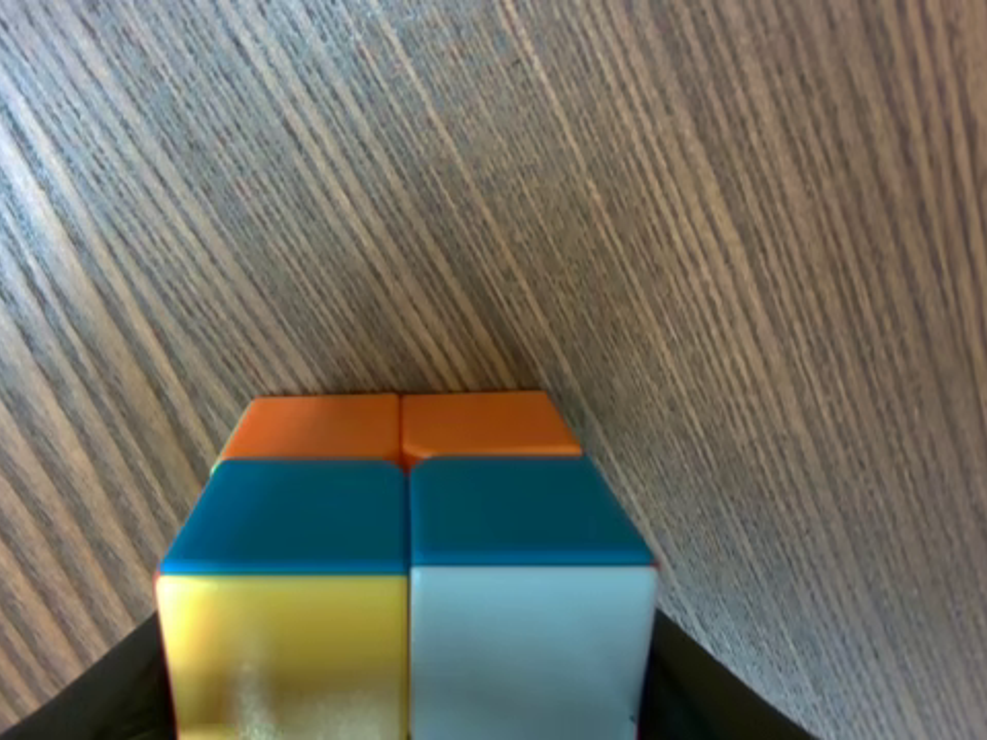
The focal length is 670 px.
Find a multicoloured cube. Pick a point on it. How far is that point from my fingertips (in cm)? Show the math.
Where the fingertips would meet: at (409, 608), depth: about 9.5 cm
Multicoloured cube: at (412, 599), depth: about 6.5 cm
Forward = object depth - fingertip depth = 6.5 - 9.5 = -3.0 cm
Right of the fingertips: about 0.1 cm
Down from the fingertips: about -1.1 cm
Total distance = sqrt(forward^2 + right^2 + down^2) = sqrt((-3.0)^2 + 0.1^2 + (-1.1)^2) = 3.2 cm
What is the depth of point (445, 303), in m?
0.11
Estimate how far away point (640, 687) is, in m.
0.07
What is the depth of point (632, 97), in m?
0.10
